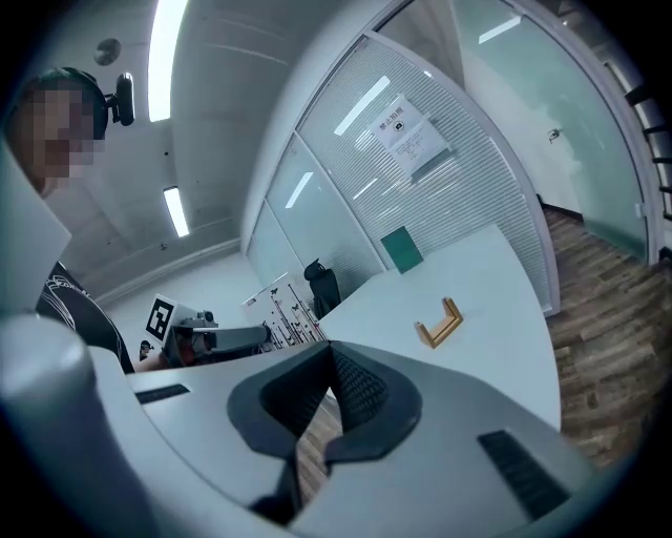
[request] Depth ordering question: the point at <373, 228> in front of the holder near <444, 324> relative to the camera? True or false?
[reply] false
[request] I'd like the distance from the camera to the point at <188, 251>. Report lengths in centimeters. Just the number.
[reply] 295.2
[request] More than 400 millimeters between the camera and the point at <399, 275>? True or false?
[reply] true
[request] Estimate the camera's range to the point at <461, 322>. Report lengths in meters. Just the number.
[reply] 0.293
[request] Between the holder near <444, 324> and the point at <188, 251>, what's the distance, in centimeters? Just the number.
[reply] 453.2
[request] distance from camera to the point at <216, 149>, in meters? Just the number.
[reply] 2.016
